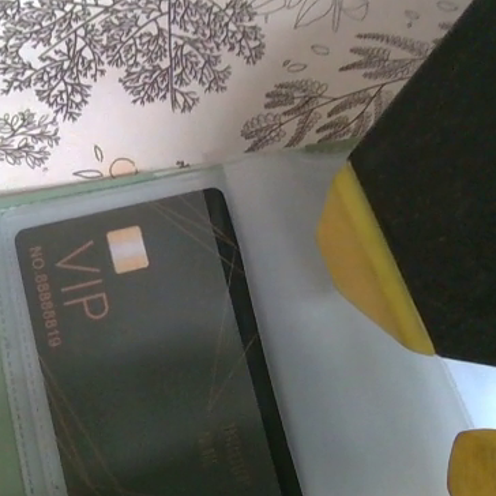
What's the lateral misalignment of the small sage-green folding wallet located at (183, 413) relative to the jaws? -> Looks like 0.4 inches to the left.
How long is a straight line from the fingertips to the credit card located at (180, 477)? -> About 1.5 inches from the credit card.
